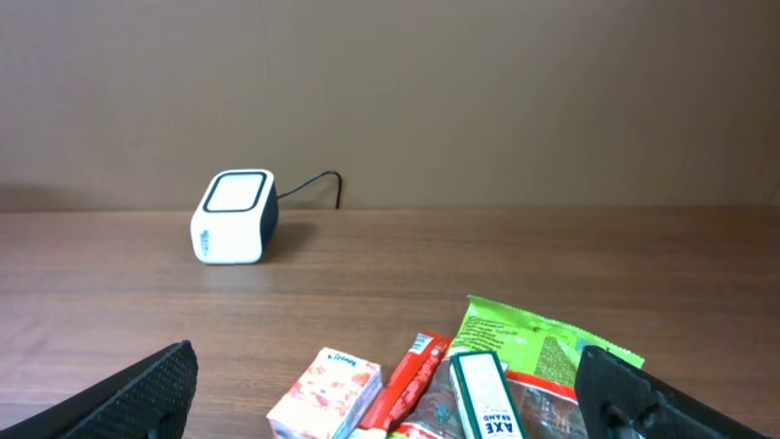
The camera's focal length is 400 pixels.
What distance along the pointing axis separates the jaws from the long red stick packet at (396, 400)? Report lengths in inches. 5.2
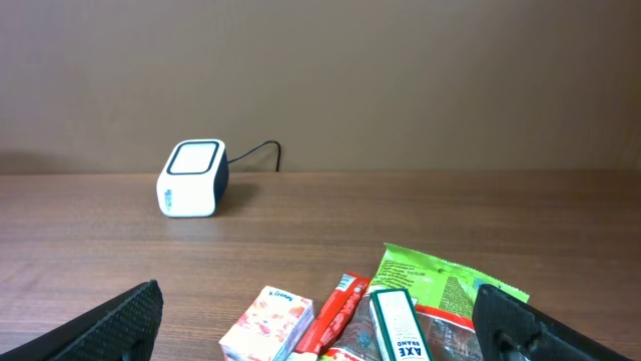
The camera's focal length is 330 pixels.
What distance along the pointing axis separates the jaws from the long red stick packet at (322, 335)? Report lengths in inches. 5.0
